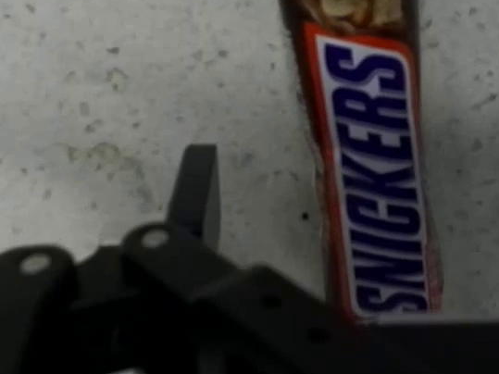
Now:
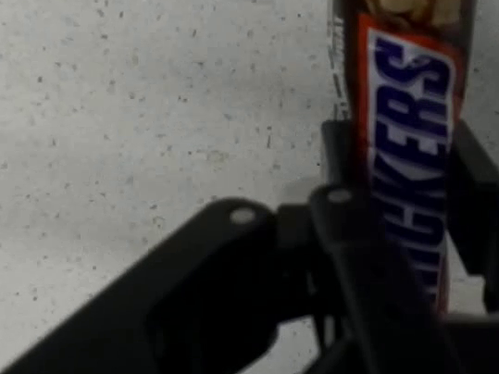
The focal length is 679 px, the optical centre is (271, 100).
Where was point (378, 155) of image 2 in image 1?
moved
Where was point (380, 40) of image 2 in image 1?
moved
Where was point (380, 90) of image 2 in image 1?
moved
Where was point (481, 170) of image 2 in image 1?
on the gripper
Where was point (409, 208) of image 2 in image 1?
moved
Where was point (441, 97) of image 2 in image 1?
moved
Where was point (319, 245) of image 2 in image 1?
on the gripper
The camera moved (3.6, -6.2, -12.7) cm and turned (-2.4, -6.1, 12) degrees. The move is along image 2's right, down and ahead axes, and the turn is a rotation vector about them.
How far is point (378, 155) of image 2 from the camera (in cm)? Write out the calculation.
Match in image 1: it moved, so can't triangulate
Estimated depth: about 16.0 cm
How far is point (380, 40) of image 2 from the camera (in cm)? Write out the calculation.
Match in image 1: it moved, so can't triangulate
Estimated depth: about 14.9 cm
